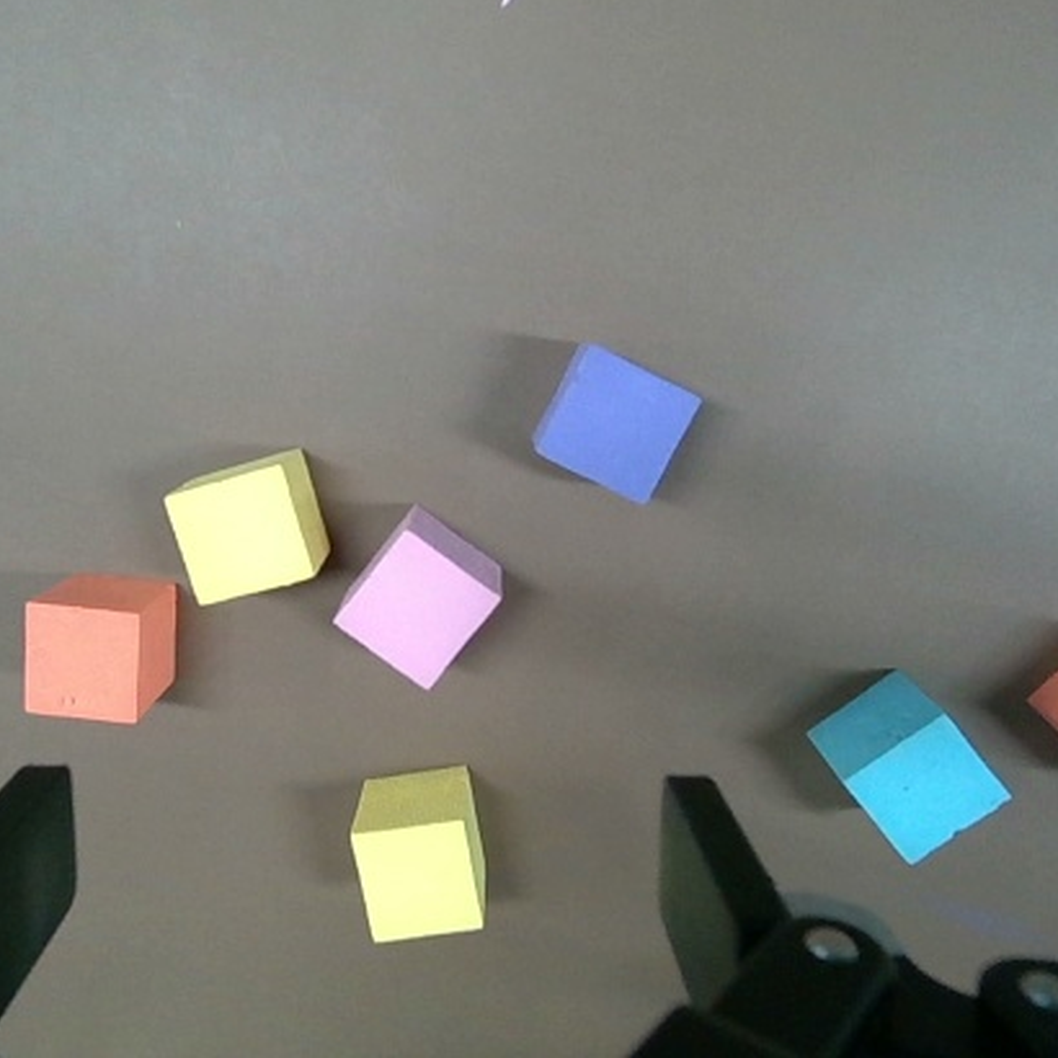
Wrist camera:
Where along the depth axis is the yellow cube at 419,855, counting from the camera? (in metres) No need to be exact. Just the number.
0.52
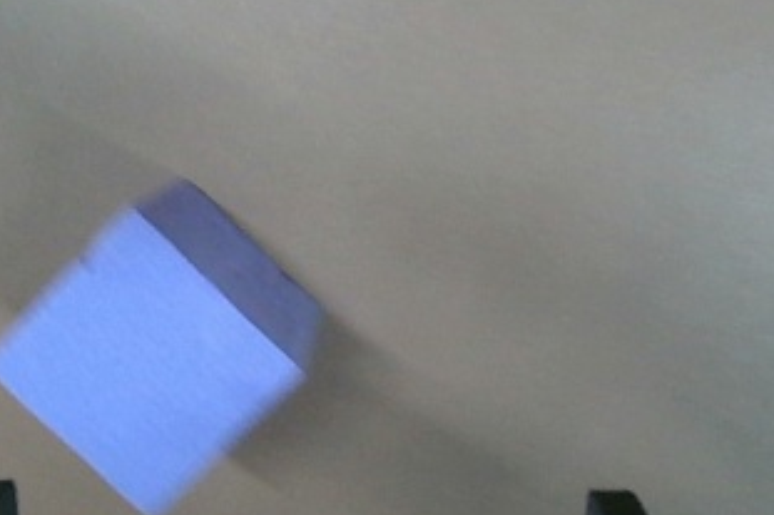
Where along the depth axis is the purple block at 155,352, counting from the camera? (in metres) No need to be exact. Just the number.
0.25
